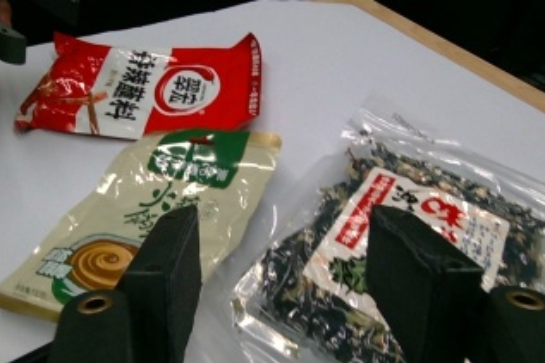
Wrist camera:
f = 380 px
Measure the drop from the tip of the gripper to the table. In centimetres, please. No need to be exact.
12 cm
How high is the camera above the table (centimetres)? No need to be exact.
21 cm
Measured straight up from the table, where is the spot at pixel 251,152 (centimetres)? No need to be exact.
3 cm
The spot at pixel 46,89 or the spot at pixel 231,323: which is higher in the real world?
the spot at pixel 46,89
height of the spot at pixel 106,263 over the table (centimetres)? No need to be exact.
2 cm
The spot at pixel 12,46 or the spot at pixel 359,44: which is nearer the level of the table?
the spot at pixel 359,44
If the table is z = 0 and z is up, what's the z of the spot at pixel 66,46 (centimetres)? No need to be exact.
2 cm
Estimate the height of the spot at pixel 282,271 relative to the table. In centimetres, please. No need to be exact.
2 cm
